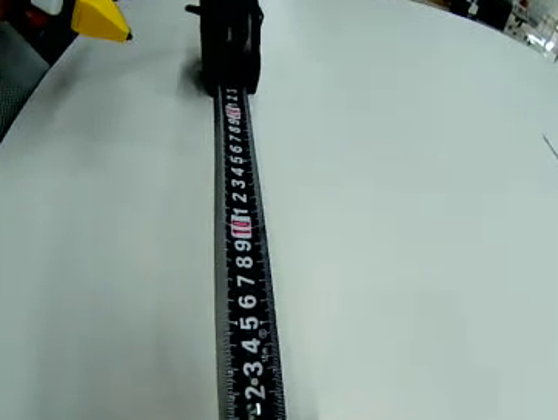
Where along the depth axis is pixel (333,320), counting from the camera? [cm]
15.0
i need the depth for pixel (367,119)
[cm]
24.8
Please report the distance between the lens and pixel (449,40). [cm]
43.0
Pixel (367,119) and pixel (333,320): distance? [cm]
16.4
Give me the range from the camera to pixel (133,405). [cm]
11.6
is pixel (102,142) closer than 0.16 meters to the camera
no
